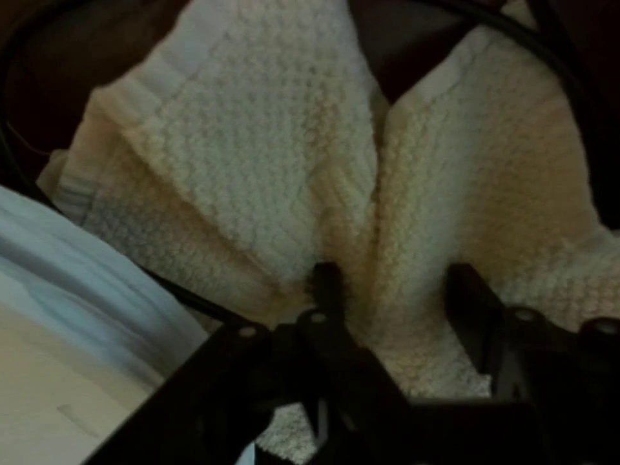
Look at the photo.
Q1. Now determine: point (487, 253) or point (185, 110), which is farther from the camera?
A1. point (487, 253)

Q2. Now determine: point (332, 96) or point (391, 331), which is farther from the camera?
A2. point (391, 331)

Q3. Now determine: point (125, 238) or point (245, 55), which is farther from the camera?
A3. point (125, 238)

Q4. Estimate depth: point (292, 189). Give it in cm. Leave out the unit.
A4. 15

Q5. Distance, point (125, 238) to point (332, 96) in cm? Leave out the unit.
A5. 8

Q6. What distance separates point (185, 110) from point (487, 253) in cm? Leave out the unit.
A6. 11

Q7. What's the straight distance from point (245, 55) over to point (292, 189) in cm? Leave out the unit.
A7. 4

